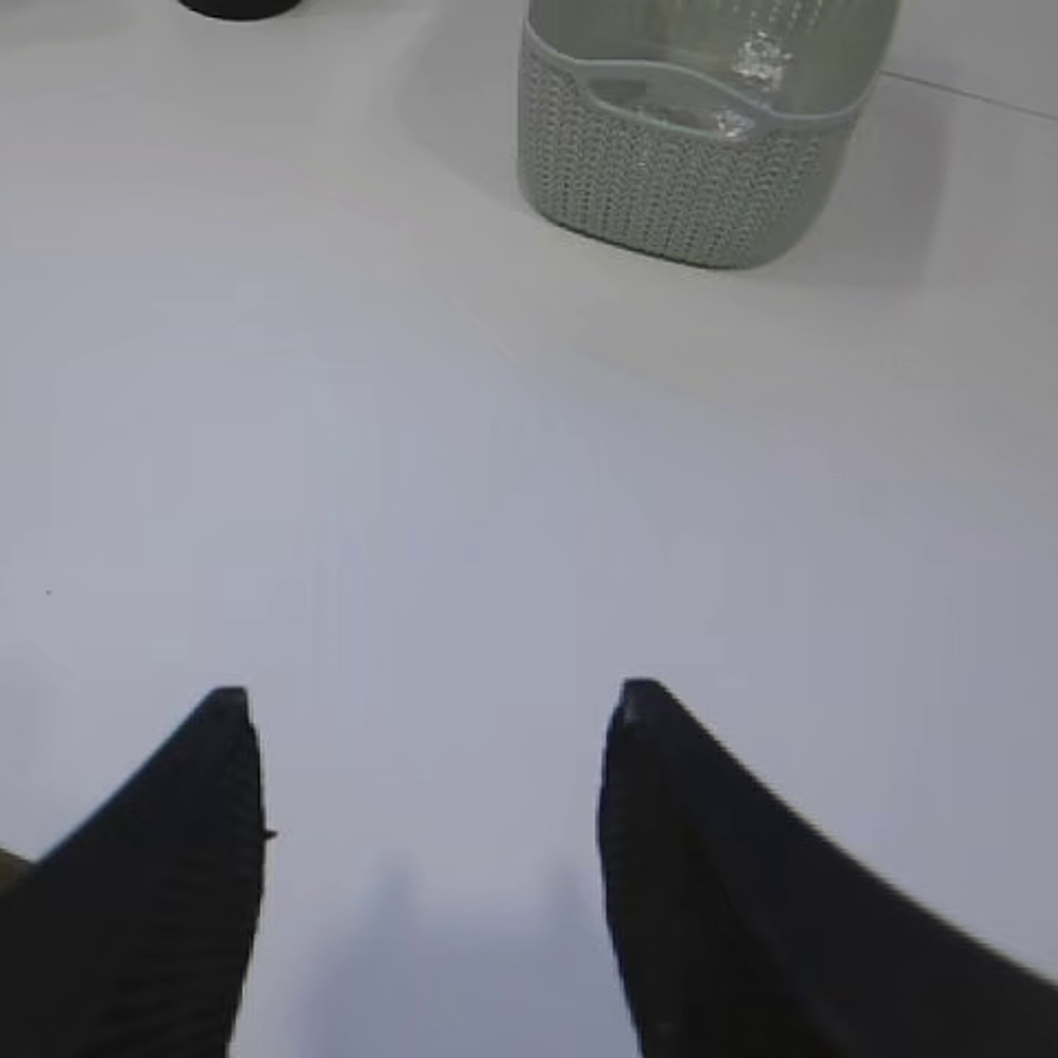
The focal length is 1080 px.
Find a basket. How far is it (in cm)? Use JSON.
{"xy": [699, 137], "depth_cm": 44.7}
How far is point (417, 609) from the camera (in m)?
0.389
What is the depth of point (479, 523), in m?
0.414
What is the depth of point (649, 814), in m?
0.100
